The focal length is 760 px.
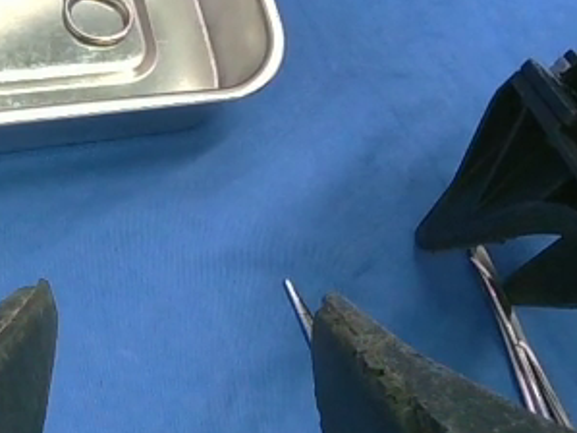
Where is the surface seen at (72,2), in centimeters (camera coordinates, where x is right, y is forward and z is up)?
(-8.7, 29.6, 8.6)

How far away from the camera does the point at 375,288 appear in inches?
12.62

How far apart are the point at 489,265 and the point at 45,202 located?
0.197 m

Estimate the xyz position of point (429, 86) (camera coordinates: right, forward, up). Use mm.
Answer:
(65, 367, 61)

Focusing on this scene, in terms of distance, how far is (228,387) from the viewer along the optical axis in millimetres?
278

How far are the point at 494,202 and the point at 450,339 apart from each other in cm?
6.8

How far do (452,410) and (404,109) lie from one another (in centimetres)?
27.7

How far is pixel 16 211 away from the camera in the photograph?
0.262 metres

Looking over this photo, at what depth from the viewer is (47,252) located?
26.3cm

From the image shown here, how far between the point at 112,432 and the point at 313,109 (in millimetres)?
161

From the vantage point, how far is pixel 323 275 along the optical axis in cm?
31.1

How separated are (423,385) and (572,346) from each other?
285 mm

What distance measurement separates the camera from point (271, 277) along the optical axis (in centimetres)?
30.1

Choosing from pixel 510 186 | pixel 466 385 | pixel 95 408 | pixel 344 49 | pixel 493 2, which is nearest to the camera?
pixel 466 385

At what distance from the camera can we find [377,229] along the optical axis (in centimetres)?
33.0

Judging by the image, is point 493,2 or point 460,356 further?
point 493,2

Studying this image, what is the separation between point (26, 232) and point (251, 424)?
10.8cm

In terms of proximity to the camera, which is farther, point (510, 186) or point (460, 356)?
point (460, 356)

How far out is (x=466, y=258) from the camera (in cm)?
34.7

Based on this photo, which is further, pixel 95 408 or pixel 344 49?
pixel 344 49

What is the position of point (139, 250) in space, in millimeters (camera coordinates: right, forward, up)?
(-56, 279, -13)

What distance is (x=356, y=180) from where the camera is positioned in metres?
0.333

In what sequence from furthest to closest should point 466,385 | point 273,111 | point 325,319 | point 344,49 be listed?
1. point 344,49
2. point 273,111
3. point 325,319
4. point 466,385
